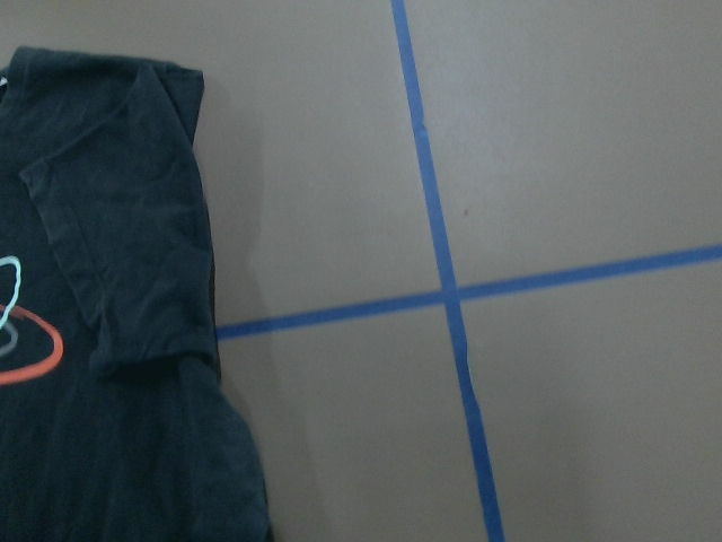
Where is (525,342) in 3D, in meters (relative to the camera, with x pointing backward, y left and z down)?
(-0.329, -0.103, 0.046)

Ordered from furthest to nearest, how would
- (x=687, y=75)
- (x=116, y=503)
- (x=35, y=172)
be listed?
(x=35, y=172) > (x=687, y=75) > (x=116, y=503)

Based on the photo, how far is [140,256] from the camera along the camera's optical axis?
37.2 cm

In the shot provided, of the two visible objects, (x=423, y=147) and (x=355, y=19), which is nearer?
(x=423, y=147)

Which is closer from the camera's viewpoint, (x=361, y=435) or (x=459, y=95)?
(x=361, y=435)

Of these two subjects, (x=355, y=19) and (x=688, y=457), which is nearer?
(x=688, y=457)

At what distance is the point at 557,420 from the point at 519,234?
0.12m

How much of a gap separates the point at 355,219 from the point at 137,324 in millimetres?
163

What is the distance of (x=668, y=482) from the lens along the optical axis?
29.5cm

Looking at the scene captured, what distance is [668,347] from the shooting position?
0.32m

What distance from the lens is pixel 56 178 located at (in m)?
0.41

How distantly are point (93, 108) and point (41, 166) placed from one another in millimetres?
63

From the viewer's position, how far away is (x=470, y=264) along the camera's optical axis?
13.73 inches

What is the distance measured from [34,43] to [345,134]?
31.5 cm

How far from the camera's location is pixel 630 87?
1.210 ft

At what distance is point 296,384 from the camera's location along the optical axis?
0.34m

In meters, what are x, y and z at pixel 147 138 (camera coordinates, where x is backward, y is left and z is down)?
(-0.393, 0.162, -0.099)

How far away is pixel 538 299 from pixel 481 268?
0.136ft

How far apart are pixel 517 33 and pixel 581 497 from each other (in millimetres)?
325

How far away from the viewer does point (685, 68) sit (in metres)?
0.37

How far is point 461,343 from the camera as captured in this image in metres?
0.34

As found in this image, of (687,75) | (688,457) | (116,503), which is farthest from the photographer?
(687,75)

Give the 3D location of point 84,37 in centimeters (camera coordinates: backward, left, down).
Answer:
(-46.5, 24.9, -20.7)
